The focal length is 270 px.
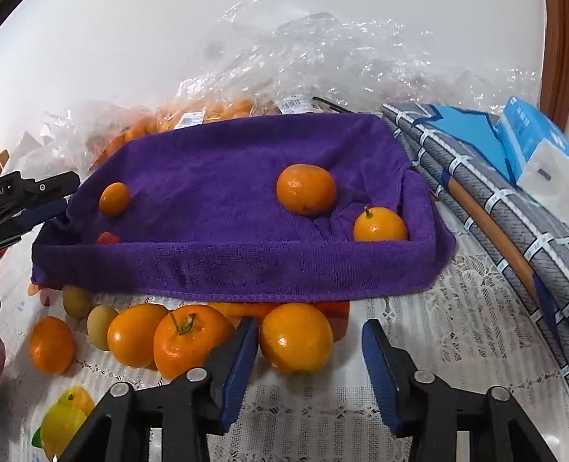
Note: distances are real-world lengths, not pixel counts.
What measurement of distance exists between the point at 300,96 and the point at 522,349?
1.175 feet

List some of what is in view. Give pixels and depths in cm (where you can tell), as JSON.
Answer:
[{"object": "loose orange", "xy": [296, 337], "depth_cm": 10.5}, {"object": "lace tablecloth", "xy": [313, 452]}]

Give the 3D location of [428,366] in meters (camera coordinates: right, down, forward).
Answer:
(0.071, 0.067, 0.106)

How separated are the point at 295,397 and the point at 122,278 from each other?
0.436 ft

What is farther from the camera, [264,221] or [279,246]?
[264,221]

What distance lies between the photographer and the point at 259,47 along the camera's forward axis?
353 millimetres

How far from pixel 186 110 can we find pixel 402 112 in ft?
1.06

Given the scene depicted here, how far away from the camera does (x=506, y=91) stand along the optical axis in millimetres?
301

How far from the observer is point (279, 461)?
0.08 metres

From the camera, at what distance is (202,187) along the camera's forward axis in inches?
9.67

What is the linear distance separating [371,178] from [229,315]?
15.1 cm

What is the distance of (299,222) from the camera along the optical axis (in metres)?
0.18

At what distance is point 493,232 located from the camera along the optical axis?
5.37 inches

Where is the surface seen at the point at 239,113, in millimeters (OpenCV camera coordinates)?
(-65, -165, 347)

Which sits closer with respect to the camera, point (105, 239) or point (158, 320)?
point (158, 320)

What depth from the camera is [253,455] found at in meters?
0.09

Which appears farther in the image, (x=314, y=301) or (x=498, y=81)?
(x=498, y=81)

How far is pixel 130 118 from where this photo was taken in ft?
1.25
